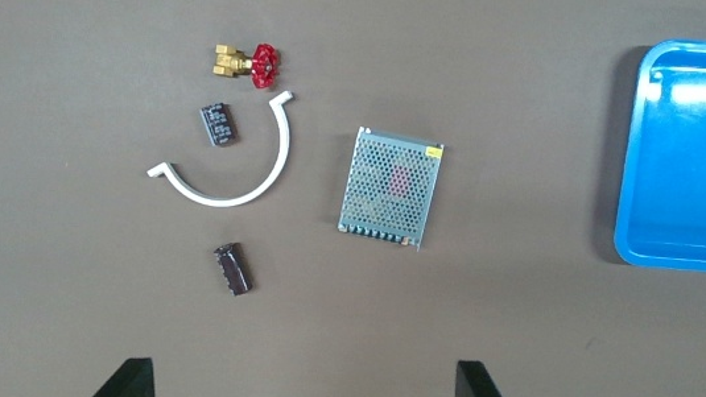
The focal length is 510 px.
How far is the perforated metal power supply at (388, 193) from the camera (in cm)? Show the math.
Real size ≈ 12.5 cm
Edges: (379, 239), (401, 136)
Size in pixels = √((401 − 379)² + (239 − 136)²) = 105 px
Depth = focal length × real size ÷ size in pixels = 510 × 12.5 ÷ 105 = 60.7 cm
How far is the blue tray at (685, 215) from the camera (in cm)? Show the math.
Real size ≈ 26.2 cm
Edges: (684, 41), (684, 268)
Size in pixels = 268 − 41 = 227 px
Depth = focal length × real size ÷ size in pixels = 510 × 26.2 ÷ 227 = 58.9 cm
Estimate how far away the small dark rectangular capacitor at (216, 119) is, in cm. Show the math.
Real size ≈ 5.0 cm
Edges: (211, 104), (225, 144)
Size in pixels = √((225 − 211)² + (144 − 104)²) = 42 px
Depth = focal length × real size ÷ size in pixels = 510 × 5.0 ÷ 42 = 60.7 cm
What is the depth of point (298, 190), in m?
0.638
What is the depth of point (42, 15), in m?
0.619
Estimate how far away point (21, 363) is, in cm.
68.1
